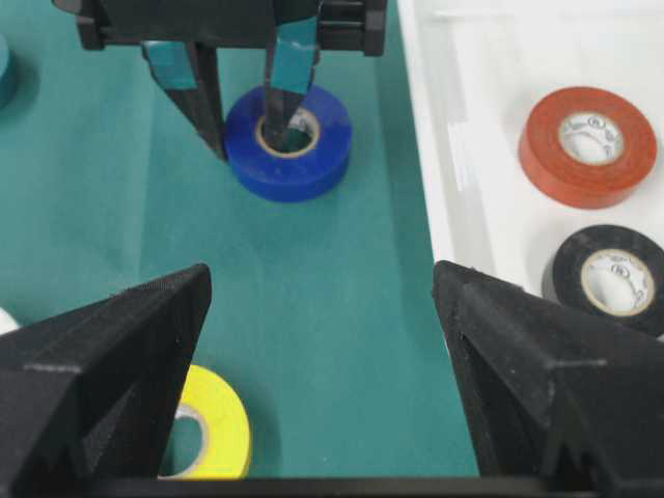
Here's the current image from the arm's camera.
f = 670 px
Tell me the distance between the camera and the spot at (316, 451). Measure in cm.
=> 31.9 cm
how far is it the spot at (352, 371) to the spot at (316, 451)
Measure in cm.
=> 4.3 cm
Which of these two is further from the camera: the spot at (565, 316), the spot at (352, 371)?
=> The spot at (352, 371)
